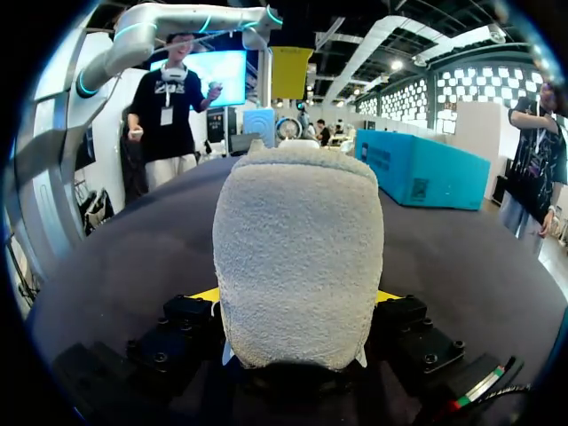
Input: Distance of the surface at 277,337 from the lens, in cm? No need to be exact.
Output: 5 cm
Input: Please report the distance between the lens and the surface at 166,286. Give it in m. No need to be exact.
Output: 0.15 m
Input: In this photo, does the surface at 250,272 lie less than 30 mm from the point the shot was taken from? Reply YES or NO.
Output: NO
